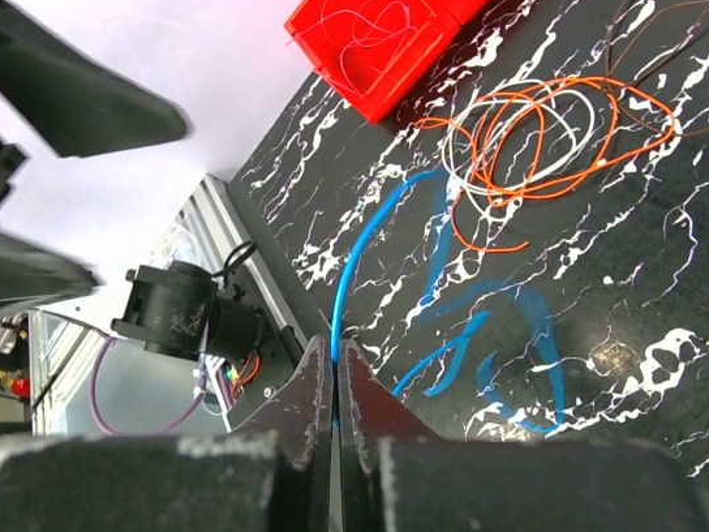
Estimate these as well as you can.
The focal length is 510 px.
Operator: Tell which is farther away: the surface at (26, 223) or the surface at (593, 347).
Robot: surface at (26, 223)
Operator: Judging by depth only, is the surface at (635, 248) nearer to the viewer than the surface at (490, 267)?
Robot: yes
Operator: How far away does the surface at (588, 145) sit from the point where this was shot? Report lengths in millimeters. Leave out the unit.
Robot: 387
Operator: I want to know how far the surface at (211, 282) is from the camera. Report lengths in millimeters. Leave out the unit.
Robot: 485
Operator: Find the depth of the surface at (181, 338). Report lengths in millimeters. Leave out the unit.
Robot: 457
